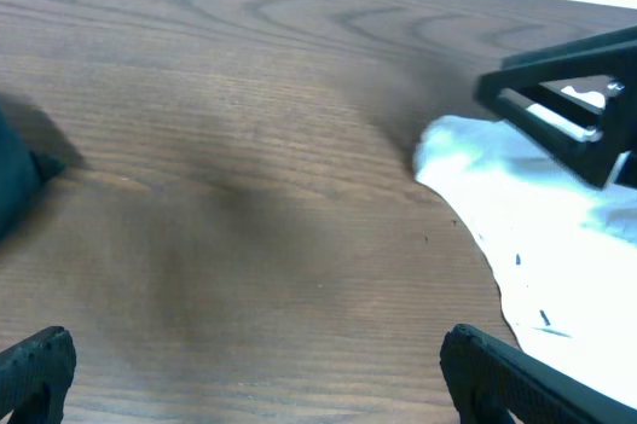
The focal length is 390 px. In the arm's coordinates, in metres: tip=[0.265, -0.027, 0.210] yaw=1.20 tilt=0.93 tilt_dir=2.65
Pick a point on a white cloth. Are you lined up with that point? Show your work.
White cloth: pixel (556, 230)
Spot straight below the gripper: (210, 382)
Offset right in the image ≈ 0.337 m
Offset up in the image ≈ 0.145 m
Image right, in the arm's axes = (cos(yaw), sin(yaw)) = (cos(1.20), sin(1.20)) = (0.362, 0.932)
Image up, in the arm's axes = (-sin(yaw), cos(yaw)) = (-0.932, 0.362)
Move = offset right · image right + offset up · image up = 0.337 · (0.362, 0.932) + 0.145 · (-0.932, 0.362) = (-0.013, 0.367) m
Goal = tip + move = (0.265, -0.027) + (-0.013, 0.367) = (0.252, 0.340) m
Distance to move = √((-0.013)² + 0.367²) = 0.367 m
Lined up (within 0.02 m)? 0.367 ≥ 0.02, so no
